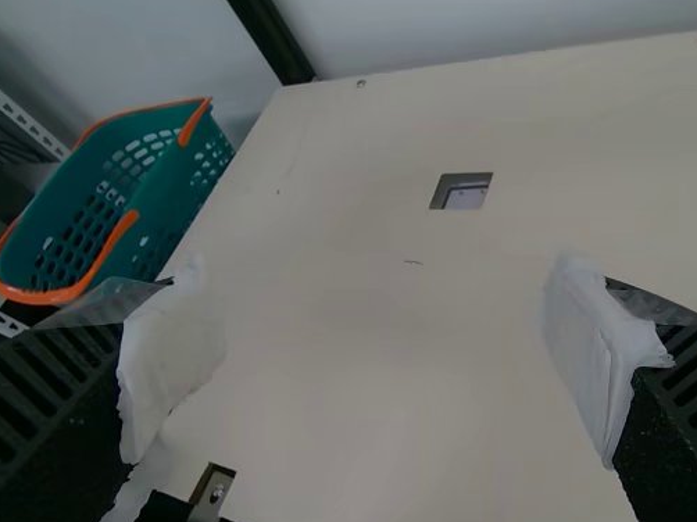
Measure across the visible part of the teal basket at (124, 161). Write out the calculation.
Physical size ≈ 37.5 cm
Opposite edges: (40, 305), (207, 99)
Size in the image = √((207 − 40)² + (305 − 99)²) = 265 px
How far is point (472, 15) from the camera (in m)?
0.677
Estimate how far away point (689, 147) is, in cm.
49.8
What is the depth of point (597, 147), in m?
0.540
